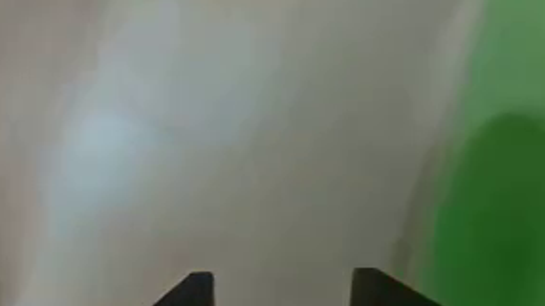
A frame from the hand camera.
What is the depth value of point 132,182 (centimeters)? Around 15.3cm.
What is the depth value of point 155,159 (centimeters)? Around 15.3cm.
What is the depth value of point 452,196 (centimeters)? Around 15.5cm.
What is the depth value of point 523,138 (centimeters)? Around 15.4cm.
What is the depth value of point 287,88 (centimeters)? Around 15.4cm.
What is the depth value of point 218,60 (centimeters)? Around 15.3cm.
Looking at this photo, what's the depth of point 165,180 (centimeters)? Around 15.3cm.
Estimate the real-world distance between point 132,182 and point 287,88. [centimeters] Around 4.5cm.
